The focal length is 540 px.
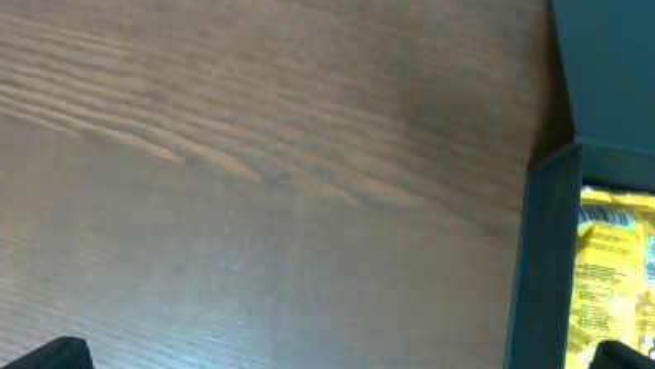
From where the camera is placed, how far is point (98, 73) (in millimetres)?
407

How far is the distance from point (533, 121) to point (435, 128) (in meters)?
0.073

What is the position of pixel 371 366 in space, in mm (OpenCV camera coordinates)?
(30, 122, 363)

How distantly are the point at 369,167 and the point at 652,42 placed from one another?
218 mm

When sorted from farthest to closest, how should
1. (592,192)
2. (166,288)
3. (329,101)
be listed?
(329,101) > (166,288) > (592,192)

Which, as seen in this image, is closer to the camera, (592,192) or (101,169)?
(592,192)

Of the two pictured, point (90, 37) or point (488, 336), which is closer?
point (488, 336)

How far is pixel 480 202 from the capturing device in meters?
0.384

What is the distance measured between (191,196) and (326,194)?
0.097 m

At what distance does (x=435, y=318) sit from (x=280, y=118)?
0.592 ft

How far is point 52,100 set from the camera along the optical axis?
1.322 feet

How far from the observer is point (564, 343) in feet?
0.909

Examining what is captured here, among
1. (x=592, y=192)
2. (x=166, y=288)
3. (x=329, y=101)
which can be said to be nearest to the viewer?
(x=592, y=192)

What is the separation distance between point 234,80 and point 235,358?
200 millimetres

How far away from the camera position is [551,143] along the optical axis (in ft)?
1.289

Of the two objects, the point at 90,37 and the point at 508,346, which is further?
the point at 90,37

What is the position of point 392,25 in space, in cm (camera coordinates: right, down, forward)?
(5.1, -12.3, 41.3)

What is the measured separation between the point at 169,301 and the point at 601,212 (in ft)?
0.957

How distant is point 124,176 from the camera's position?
0.391 m

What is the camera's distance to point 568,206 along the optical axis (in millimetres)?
305

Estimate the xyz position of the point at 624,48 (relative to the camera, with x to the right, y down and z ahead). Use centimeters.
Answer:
(20.4, -9.3, 36.3)

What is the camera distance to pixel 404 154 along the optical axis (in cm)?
39.2

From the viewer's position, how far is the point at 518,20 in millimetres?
413
